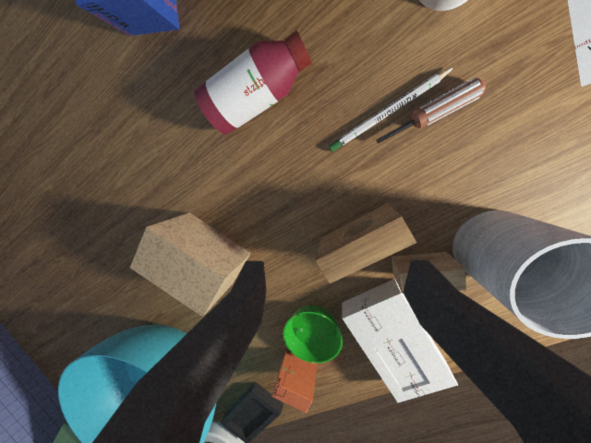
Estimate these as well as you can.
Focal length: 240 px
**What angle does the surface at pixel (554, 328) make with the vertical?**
0°.

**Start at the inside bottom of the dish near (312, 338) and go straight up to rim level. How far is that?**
2 centimeters.

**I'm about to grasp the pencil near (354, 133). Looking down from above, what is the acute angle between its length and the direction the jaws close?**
32°.

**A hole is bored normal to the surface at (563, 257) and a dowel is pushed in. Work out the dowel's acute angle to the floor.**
0°.

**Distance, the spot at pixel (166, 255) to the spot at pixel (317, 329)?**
21 centimeters.

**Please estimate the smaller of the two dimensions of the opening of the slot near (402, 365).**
3 centimeters.

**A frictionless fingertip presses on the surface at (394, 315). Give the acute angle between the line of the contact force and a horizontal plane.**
90°.

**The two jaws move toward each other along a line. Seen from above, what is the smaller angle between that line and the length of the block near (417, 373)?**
57°.

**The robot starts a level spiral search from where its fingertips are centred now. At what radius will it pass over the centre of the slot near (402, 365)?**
20 centimeters.

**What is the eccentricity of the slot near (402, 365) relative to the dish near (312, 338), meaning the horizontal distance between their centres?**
11 centimeters.

